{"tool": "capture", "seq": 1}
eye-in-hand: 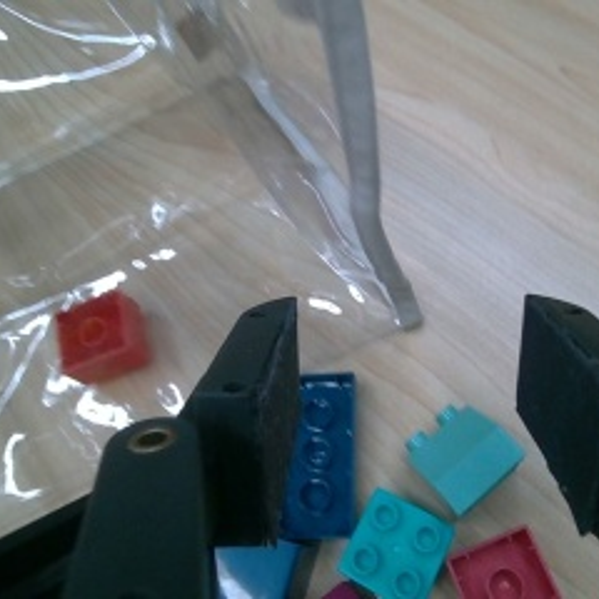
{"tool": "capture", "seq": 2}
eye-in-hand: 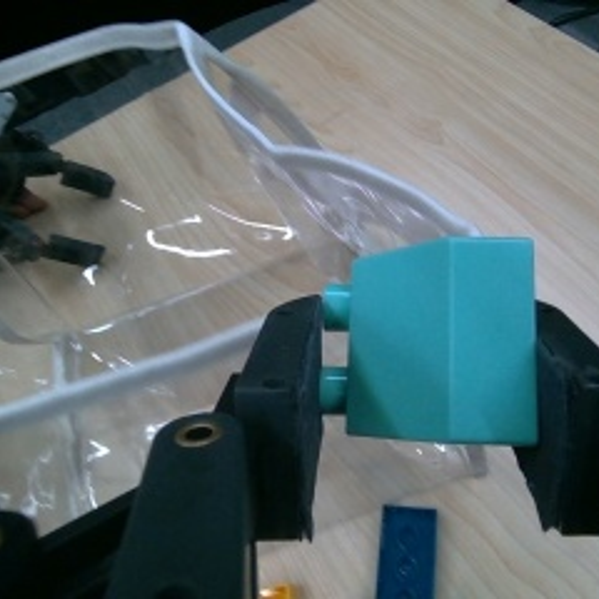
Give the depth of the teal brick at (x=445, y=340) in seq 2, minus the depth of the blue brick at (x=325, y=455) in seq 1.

-5.0 inches.

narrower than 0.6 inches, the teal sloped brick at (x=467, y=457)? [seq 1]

No.

